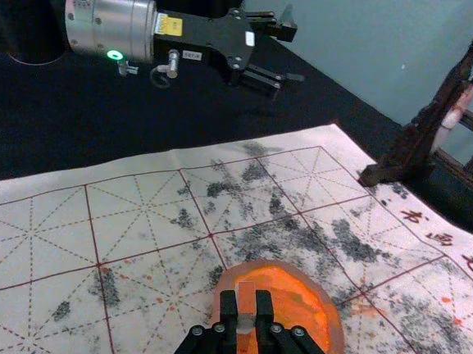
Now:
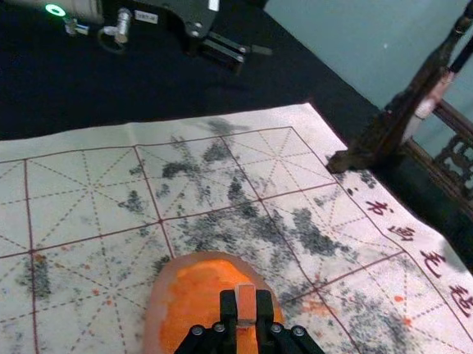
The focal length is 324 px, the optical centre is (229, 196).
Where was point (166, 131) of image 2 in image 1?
[205, 155]
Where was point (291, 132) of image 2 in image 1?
[321, 151]
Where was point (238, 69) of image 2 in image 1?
[274, 95]
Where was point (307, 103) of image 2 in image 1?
[333, 124]
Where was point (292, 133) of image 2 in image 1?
[322, 151]
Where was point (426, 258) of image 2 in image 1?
[468, 261]
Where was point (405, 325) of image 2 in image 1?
[456, 325]
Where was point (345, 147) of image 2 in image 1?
[374, 162]
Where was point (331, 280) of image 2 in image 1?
[377, 284]
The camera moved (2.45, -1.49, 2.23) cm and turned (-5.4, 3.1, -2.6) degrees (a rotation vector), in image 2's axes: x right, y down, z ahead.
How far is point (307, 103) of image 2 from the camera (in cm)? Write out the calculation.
Match in image 1: (333, 124)
Lens distortion: small
Corrected for the turn = (333, 124) rotated by (5.4, -3.1, 2.6) degrees = (320, 97)
Shift in x = 320 - 307 = 13 px
Pixels from centre = 320 - 229 = 91 px
Depth = (focal length * move right - pixels from centre * move ahead) / shift = (324 * 2.45 - 91 * 2.23) / 13 = (793.8 - 202.93) / 13 = 590.87 / 13 = 45.5 cm
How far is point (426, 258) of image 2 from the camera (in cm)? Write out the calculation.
Match in image 1: (468, 261)
Lens distortion: small
Corrected for the turn = (468, 261) rotated by (5.4, -3.1, 2.6) degrees = (436, 238)
Shift in y = 238 - 258 = -20 px
Pixels from centre = 238 - 196 = 42 px
Depth = (focal length * move down - pixels from centre * move ahead) / shift = (324 * (-1.49) - 42 * 2.23) / (-20) = (-482.76 - 93.66) / (-20) = -576.42 / (-20) = 28.8 cm
